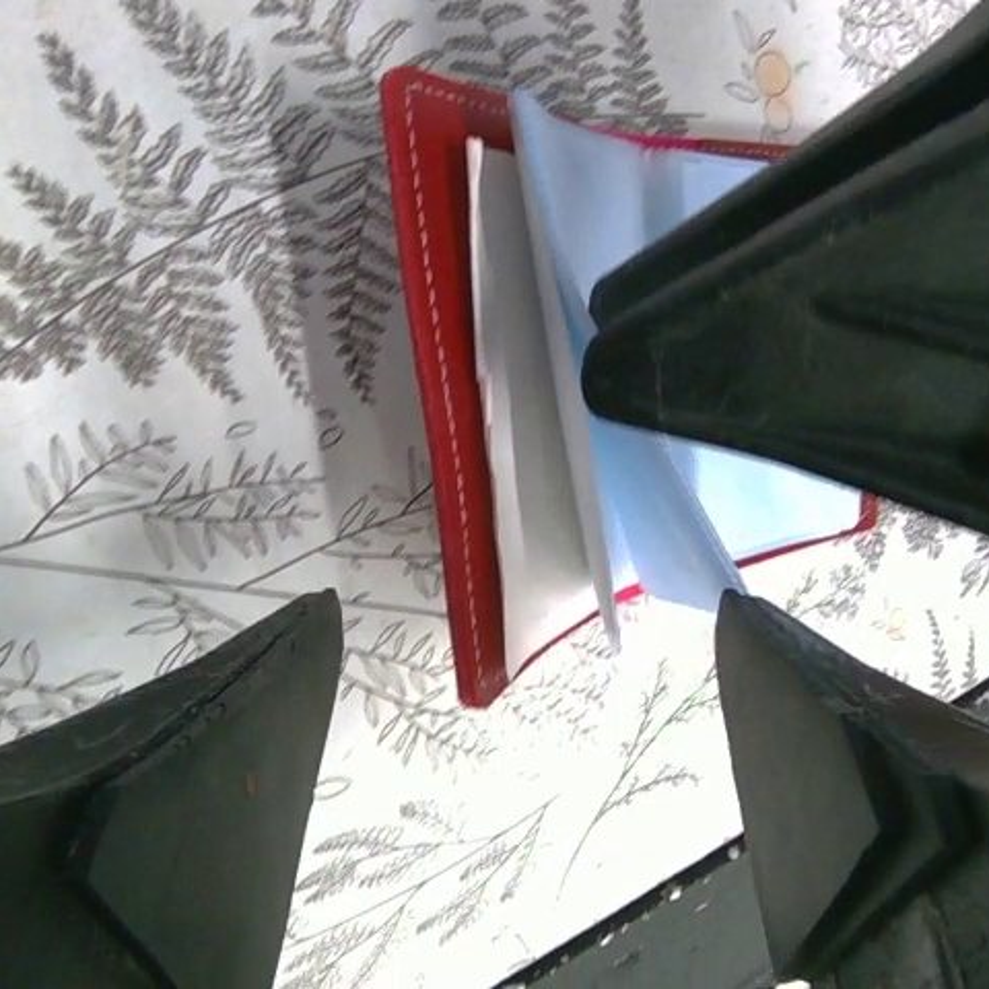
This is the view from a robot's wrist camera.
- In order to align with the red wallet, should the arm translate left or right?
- Going by the photo, left.
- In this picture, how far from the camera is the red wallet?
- Depth: 13.8 cm.
